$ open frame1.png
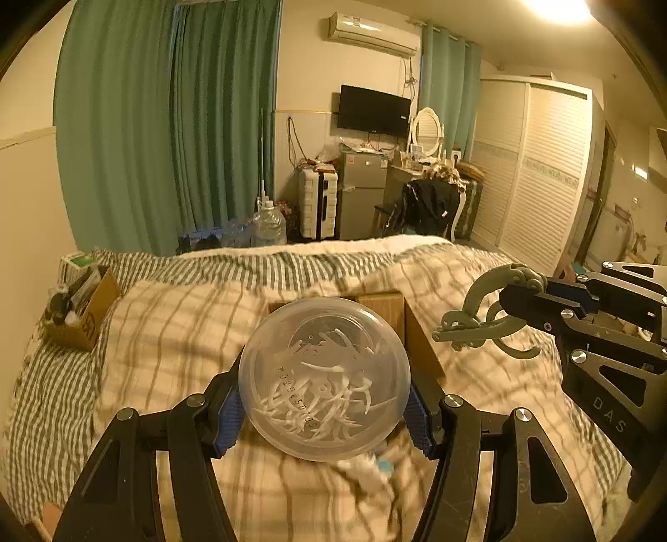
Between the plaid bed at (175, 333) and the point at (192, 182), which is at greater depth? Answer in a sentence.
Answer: The point at (192, 182) is farther.
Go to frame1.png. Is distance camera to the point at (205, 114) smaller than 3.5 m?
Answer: Yes.
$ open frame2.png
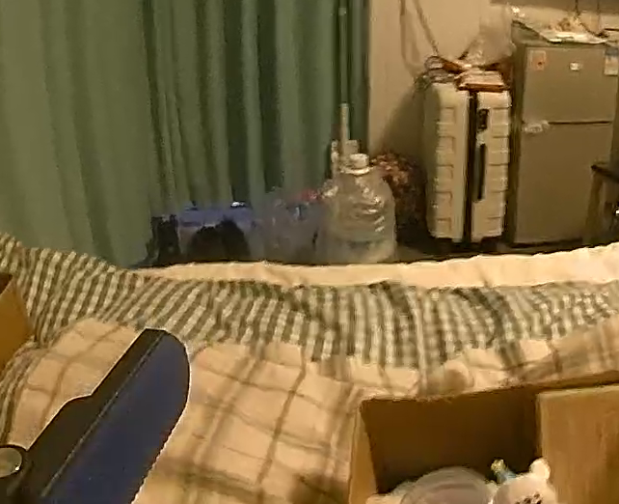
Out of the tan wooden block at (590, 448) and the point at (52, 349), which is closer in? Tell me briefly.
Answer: Going with the tan wooden block at (590, 448).
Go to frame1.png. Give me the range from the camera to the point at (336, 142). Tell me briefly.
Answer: Estimated at 2.1 m.
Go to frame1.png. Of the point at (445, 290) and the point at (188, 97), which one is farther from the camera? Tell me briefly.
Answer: Farther: the point at (188, 97)
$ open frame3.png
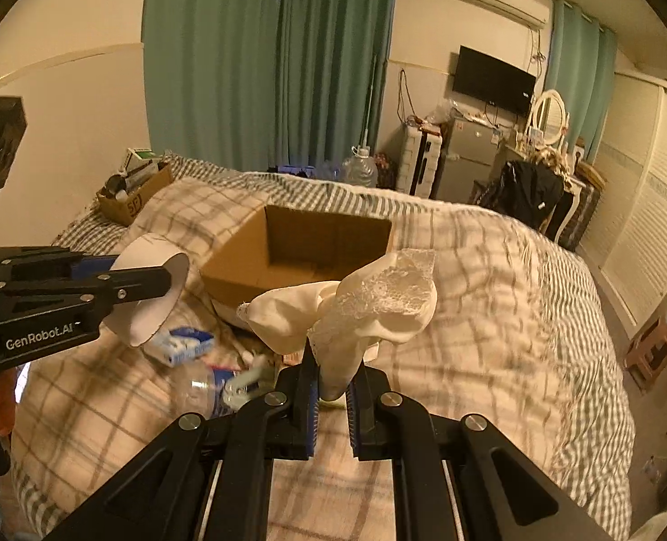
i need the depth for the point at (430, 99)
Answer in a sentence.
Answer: The camera is 1.9 m from the point at (430, 99).
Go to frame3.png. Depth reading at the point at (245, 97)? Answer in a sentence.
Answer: I'd say 1.6 m.
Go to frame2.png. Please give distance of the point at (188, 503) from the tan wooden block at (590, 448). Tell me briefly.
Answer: Best guess: 0.3 m.
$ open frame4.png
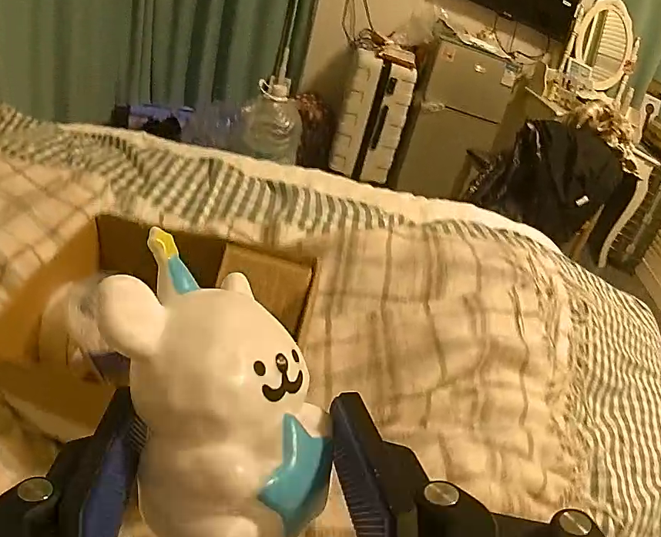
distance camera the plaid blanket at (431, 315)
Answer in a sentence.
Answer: It's 0.5 m away.
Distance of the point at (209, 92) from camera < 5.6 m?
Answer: Yes.
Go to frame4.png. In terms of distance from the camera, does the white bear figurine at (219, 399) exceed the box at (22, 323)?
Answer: No.
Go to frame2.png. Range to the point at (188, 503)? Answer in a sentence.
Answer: The depth is 0.4 m.
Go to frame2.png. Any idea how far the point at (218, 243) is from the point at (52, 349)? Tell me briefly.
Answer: Somewhere around 1.8 m.
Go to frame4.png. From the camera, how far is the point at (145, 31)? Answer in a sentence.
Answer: It's roughly 2.1 m from the lens.
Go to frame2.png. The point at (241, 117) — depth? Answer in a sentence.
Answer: Its depth is about 2.5 m.
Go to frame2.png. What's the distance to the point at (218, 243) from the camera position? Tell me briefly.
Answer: About 2.3 m.
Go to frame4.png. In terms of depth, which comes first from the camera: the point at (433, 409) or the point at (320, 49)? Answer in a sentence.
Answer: The point at (433, 409) is closest.
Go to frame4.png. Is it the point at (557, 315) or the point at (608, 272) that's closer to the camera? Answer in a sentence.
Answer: I'd say the point at (557, 315).
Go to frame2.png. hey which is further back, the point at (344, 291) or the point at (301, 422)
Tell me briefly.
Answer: Probably the point at (344, 291).
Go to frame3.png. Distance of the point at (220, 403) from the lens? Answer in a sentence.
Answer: Its depth is about 0.2 m.
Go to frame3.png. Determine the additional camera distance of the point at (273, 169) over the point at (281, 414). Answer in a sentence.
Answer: I'd say 2.3 m.
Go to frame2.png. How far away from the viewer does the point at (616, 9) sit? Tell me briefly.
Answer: Roughly 2.2 m from the viewpoint.
